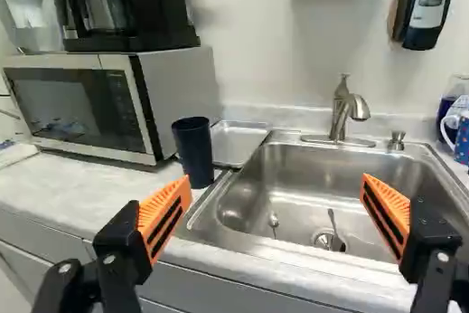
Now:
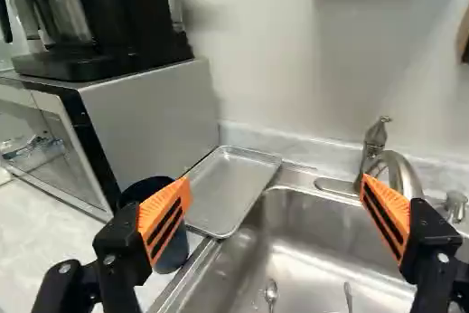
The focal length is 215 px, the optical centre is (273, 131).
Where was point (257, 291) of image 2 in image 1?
[261, 222]
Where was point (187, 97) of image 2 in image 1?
[198, 74]
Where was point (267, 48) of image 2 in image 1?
[258, 38]
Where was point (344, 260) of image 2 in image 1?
[327, 193]
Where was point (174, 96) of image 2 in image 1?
[190, 71]
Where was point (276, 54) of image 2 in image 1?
[264, 42]
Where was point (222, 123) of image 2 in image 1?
[223, 103]
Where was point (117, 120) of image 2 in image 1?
[157, 80]
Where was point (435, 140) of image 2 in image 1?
[382, 98]
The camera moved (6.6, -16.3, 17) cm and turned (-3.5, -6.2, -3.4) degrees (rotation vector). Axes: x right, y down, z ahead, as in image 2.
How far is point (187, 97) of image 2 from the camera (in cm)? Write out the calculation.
Same point in image 1: (198, 74)
Lens distortion: small
Corrected for the turn = (198, 74) rotated by (3.5, 6.2, 3.4) degrees = (226, 58)
Shift in x = 226 − 187 = 39 px
Pixels from centre = 226 − 273 = -47 px
Depth = (focal length × move right − pixels from centre × move ahead) / shift = (215 × 6.6 − (-47) × 17) / 39 = (1419 − (-799)) / 39 = 2218 / 39 = 56.9 cm
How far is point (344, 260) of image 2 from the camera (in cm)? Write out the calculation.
Same point in image 1: (327, 193)
Lens distortion: small
Corrected for the turn = (327, 193) rotated by (3.5, 6.2, 3.4) degrees = (348, 185)
Shift in y = 185 − 260 = -75 px
Pixels from centre = 185 − 131 = 54 px
Depth = (focal length × move down − pixels from centre × move ahead) / shift = (215 × (-16.3) − 54 × 17) / (-75) = (-3504.5 − 918) / (-75) = -4422.5 / (-75) = 59.0 cm
